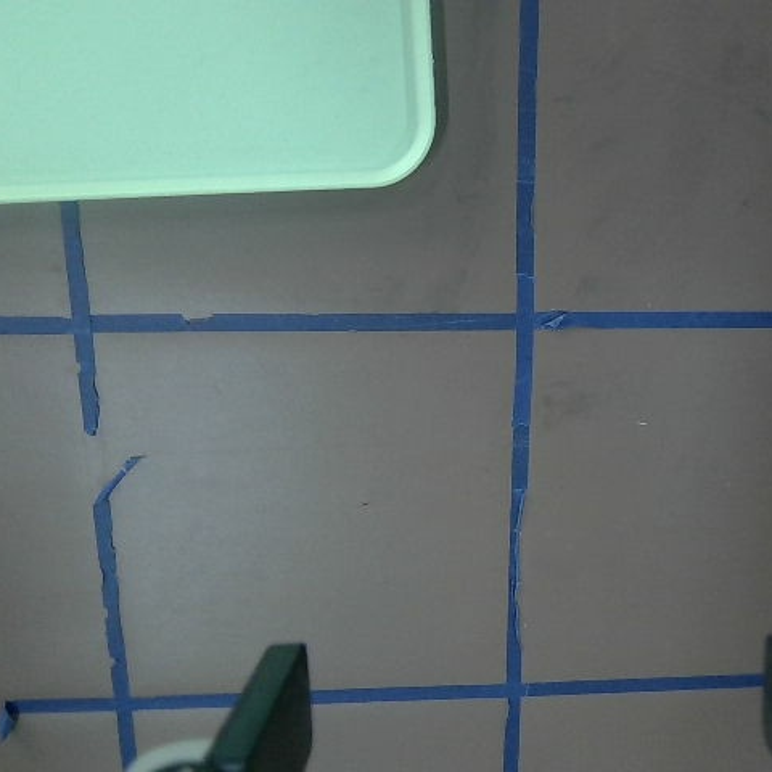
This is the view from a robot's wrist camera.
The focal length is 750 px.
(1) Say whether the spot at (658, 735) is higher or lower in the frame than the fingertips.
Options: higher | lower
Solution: lower
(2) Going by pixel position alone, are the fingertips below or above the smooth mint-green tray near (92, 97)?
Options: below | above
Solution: below
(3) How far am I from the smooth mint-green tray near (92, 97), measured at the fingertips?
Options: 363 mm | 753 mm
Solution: 363 mm
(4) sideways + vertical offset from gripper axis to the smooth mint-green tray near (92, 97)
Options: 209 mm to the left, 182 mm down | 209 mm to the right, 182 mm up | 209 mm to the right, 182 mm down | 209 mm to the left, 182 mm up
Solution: 209 mm to the left, 182 mm up
